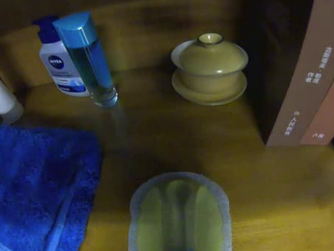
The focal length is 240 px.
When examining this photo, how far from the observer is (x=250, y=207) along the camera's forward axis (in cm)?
19.4

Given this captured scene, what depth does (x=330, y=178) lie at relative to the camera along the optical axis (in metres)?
0.20

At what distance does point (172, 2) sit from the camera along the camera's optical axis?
260 millimetres

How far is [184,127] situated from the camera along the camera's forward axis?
0.26 m

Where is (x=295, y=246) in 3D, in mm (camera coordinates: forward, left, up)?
(162, -110, -114)

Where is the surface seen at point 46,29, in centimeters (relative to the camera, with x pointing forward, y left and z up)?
(22.9, 13.4, 12.8)

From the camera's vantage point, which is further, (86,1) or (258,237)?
(86,1)

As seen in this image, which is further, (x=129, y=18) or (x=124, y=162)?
(x=129, y=18)

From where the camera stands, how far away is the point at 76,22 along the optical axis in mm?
200

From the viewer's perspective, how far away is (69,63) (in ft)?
0.87

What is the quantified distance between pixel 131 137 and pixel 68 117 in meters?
0.10

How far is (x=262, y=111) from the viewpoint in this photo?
24.5cm

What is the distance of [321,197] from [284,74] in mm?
135

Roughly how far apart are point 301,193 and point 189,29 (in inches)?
10.00

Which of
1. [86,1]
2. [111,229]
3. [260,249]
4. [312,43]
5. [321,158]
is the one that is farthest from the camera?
[86,1]

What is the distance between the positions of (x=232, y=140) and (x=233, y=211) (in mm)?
86

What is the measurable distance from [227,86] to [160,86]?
9.2 cm

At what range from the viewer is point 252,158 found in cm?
22.8

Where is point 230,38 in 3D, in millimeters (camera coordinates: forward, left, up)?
(302, -81, 136)

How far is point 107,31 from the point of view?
0.29 metres

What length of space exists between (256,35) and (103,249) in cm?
29.2

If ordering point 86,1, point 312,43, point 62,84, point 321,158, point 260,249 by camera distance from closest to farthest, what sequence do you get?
point 312,43, point 260,249, point 321,158, point 86,1, point 62,84

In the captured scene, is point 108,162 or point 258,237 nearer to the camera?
point 258,237
